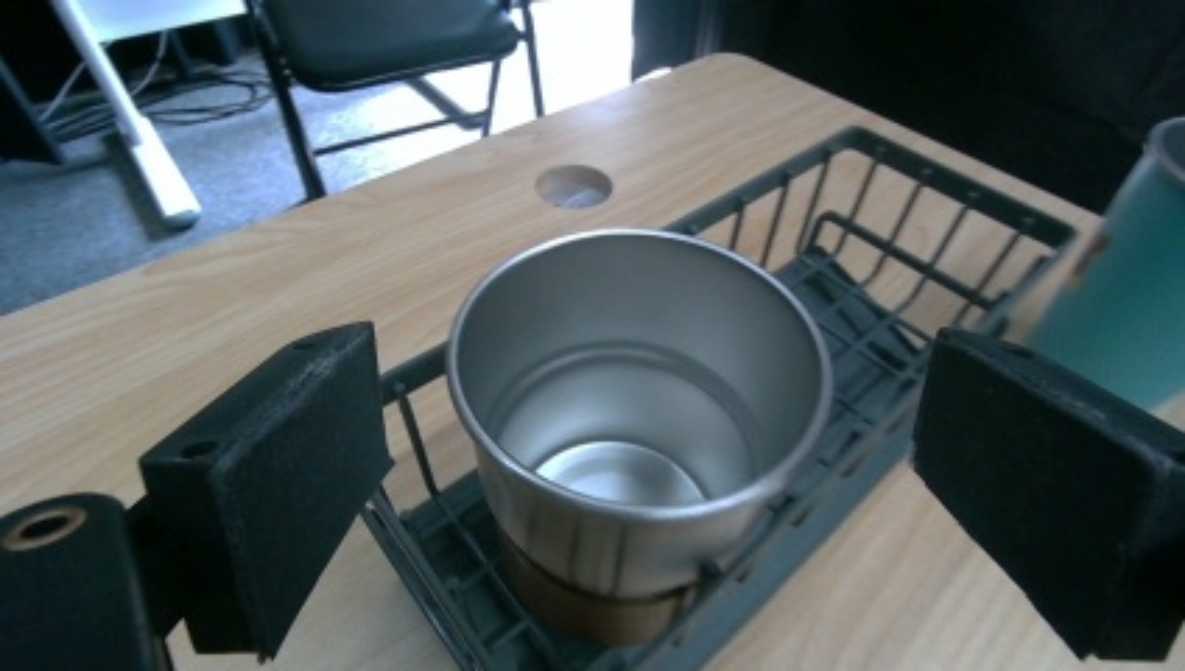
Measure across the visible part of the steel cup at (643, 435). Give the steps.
Real size ≈ 7.5 cm
Edges: (477, 290), (748, 527)
Size in pixels = sqrt((748 - 477)^2 + (527 - 290)^2) = 360 px
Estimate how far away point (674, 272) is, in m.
0.157
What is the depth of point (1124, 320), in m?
0.251
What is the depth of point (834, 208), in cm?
38.5
